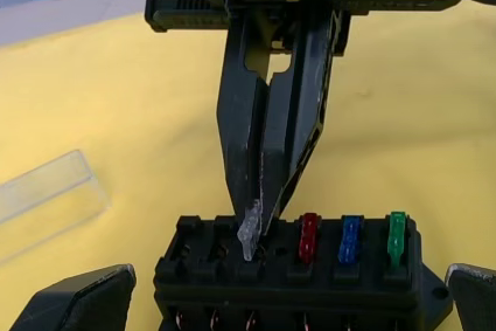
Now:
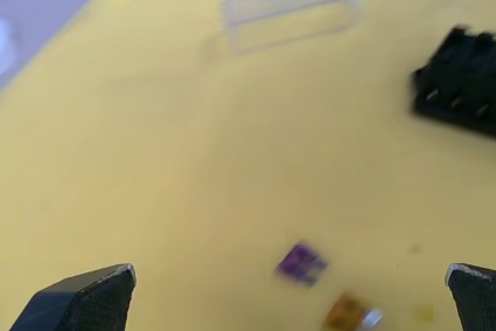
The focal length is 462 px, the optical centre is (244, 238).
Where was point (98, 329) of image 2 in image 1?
on the gripper
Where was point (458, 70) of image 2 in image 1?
[196, 283]
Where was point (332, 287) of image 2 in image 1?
out of view
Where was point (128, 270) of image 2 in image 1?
on the gripper
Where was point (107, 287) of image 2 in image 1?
on the gripper
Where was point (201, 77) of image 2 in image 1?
out of view
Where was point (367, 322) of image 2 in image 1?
out of view
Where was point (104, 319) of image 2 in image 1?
on the gripper
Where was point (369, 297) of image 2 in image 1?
out of view
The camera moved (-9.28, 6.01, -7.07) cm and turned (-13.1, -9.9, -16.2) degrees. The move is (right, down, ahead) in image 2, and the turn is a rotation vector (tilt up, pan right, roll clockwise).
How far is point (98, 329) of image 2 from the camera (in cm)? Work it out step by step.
Same point in image 1: it moves with the camera, so can't triangulate
Depth by eye ≈ 7.9 cm
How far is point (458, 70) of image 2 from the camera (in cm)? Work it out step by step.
Same point in image 1: (196, 283)
Lens distortion: small
Corrected for the turn = (196, 283) rotated by (13.1, 9.9, 16.2) degrees = (280, 174)
Parallax in x = 280 − 458 = -178 px
Pixels from centre = 280 − 244 = 36 px
Depth = (focal length × move right − pixels from centre × move ahead) ÷ parallax = (462 × (-9.28) − 36 × (-7.07)) ÷ (-178) = (-4287.36 − (-254.52)) ÷ (-178) = -4032.84 ÷ (-178) = 22.7 cm
